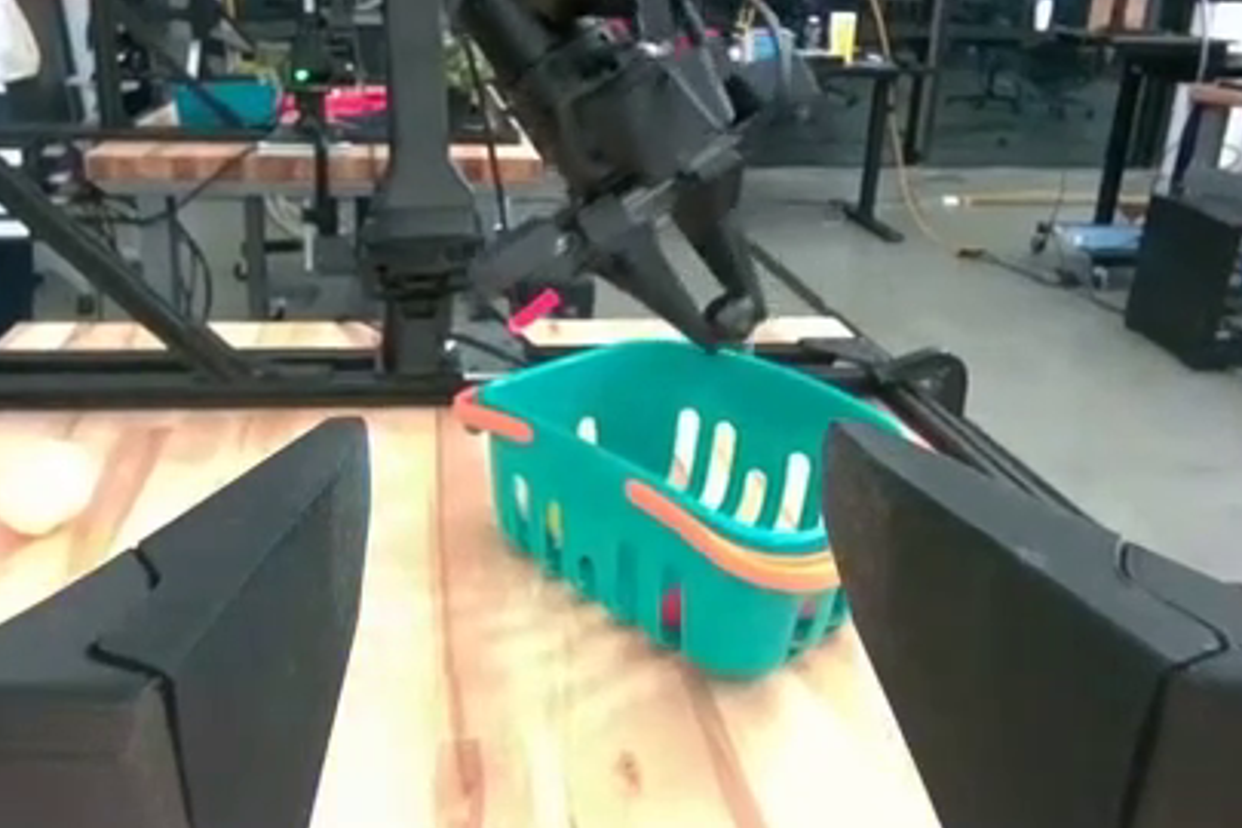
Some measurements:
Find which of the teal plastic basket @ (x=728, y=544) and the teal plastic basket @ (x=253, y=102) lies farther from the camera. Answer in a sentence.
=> Between the teal plastic basket @ (x=253, y=102) and the teal plastic basket @ (x=728, y=544), the one that lies farther from the camera is the teal plastic basket @ (x=253, y=102).
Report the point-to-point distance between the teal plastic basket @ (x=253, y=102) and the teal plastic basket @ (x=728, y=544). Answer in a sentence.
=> The distance separating the teal plastic basket @ (x=253, y=102) and the teal plastic basket @ (x=728, y=544) is roughly 1742 mm.
